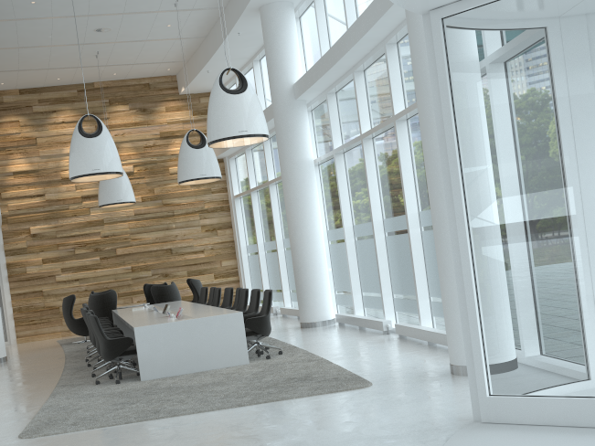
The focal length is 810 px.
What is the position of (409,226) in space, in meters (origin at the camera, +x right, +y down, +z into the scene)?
(1.59, 0.05, 11.63)

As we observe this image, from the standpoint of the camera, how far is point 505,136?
594 centimetres

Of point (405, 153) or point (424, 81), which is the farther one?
point (405, 153)

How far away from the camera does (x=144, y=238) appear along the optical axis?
2193 centimetres

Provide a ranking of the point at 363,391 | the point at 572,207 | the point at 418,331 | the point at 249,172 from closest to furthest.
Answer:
the point at 572,207 → the point at 363,391 → the point at 418,331 → the point at 249,172

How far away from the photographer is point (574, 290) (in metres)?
5.68

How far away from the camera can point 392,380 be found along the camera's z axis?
8.46 meters

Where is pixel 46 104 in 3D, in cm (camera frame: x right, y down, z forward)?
(-672, -316, 2155)

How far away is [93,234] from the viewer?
21622 millimetres

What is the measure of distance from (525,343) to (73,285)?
17279mm

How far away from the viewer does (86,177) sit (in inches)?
511

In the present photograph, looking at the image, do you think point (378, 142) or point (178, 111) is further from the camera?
point (178, 111)

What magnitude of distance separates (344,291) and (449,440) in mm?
9973

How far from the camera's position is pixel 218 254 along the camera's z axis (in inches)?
881

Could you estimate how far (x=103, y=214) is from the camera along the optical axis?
2169 centimetres

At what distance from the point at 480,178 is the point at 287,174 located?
9.47 metres

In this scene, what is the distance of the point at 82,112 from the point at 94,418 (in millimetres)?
14843

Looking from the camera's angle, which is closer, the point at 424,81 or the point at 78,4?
the point at 424,81

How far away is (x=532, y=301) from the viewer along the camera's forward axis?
5.87 metres

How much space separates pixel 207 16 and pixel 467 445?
13809mm

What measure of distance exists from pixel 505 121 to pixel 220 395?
4.51m

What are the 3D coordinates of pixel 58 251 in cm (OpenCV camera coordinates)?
(-641, 77, 2138)

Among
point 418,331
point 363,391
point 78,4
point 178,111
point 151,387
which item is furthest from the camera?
point 178,111
